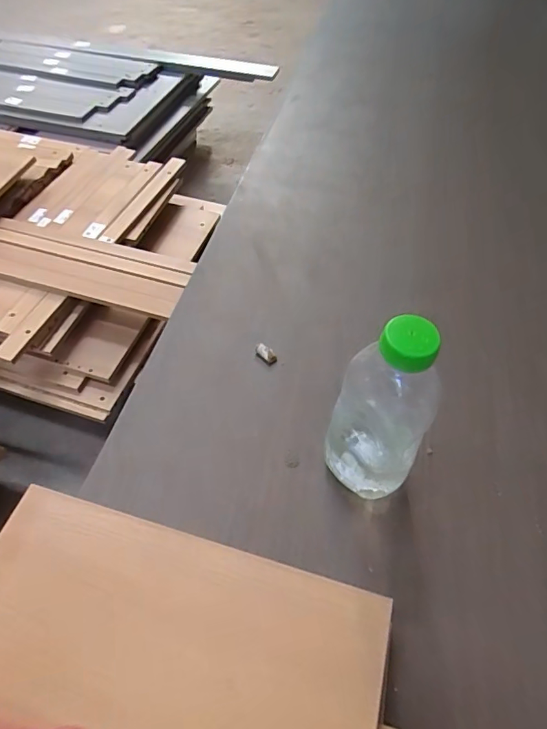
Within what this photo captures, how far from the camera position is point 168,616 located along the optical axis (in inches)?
14.68

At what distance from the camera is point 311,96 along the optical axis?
37.80 inches

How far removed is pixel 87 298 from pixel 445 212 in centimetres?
80.7

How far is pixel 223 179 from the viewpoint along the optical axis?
6.325 ft

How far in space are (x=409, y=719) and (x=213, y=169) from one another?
6.400 feet

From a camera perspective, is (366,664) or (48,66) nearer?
(366,664)

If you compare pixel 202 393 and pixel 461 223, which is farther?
pixel 461 223

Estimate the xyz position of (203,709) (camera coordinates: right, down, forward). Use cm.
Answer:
(-5.0, 24.8, 34.2)

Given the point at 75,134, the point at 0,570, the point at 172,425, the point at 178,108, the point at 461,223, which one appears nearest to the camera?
the point at 0,570

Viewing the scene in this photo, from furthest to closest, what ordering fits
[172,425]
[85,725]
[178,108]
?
[178,108] → [172,425] → [85,725]

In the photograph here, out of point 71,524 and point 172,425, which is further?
point 172,425

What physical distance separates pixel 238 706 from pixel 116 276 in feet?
3.283

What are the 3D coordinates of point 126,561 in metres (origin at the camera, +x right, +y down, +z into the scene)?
(-0.123, 0.166, 0.396)

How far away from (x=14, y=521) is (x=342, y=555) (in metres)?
0.300

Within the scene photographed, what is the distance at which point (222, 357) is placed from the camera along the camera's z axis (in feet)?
1.940

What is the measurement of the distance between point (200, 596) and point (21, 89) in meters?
1.929

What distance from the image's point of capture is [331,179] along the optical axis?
84.1 centimetres

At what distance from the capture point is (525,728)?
1.227 ft

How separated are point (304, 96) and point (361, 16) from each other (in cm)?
57.2

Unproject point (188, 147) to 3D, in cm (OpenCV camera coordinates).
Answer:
(-37.8, -96.4, 206.4)

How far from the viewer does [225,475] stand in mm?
506

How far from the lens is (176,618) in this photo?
14.68 inches

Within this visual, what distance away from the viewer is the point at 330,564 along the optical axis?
0.448 meters
